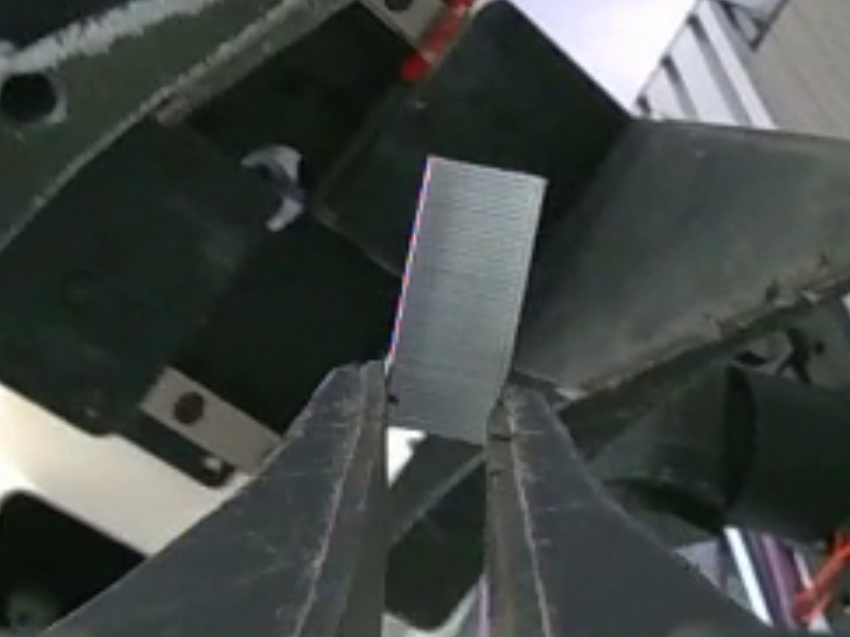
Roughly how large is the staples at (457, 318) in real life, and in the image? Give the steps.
Real size ≈ 3.0 cm
Opposite edges: (435, 437), (486, 169)
Size in pixels = √((486 - 435)² + (437 - 169)²) = 273 px
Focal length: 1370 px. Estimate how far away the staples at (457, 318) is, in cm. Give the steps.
Distance from the camera = focal length · real size / size in pixels = 1370 · 3.0 / 273 = 15.1 cm
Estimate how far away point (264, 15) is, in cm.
17.1
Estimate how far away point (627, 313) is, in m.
0.225
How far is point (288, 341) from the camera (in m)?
0.246
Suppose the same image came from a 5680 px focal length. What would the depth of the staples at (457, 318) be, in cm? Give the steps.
Distance from the camera = focal length · real size / size in pixels = 5680 · 3.0 / 273 = 62.4 cm
